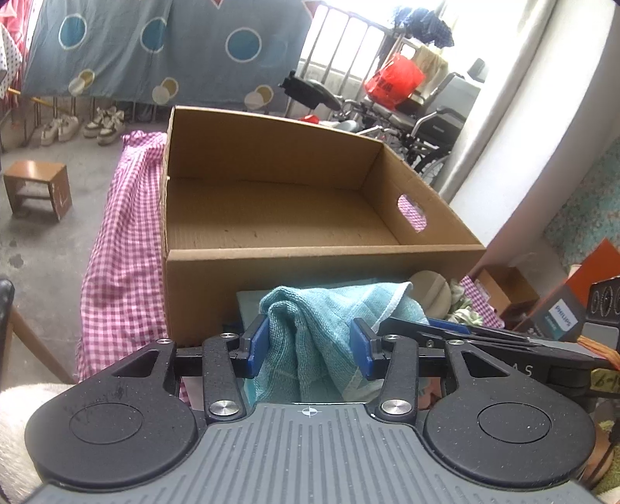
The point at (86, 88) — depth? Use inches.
41.1 inches
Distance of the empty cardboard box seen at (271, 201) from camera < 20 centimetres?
no
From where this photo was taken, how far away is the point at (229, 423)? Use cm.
5.2 centimetres
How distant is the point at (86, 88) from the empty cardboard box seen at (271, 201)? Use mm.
1587 millimetres
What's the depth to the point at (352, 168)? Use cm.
48.9 centimetres
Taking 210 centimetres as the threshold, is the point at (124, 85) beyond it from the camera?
no
